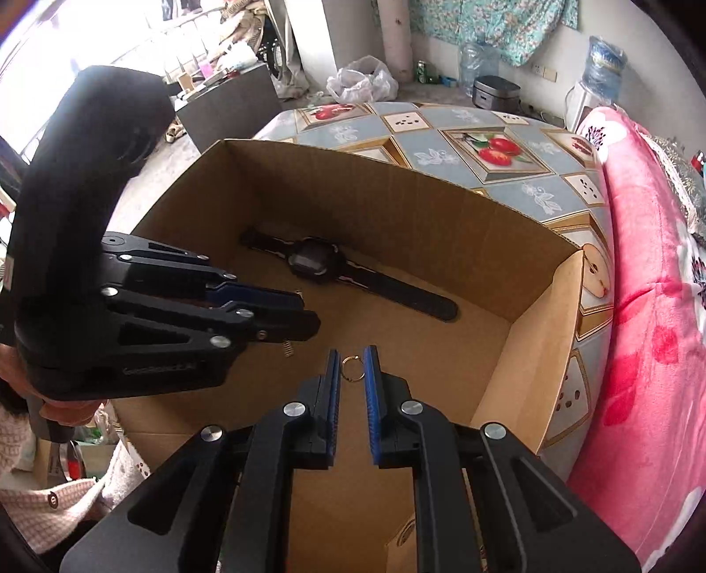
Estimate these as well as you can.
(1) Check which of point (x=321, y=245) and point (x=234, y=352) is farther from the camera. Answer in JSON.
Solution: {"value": "point (x=321, y=245)"}
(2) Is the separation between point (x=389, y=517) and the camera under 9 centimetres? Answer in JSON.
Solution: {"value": false}
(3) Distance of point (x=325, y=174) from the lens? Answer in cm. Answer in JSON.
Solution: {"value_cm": 18.8}
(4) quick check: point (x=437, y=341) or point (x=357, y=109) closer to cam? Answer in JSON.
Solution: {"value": "point (x=437, y=341)"}
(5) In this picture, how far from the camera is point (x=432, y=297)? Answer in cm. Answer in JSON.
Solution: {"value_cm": 22.2}
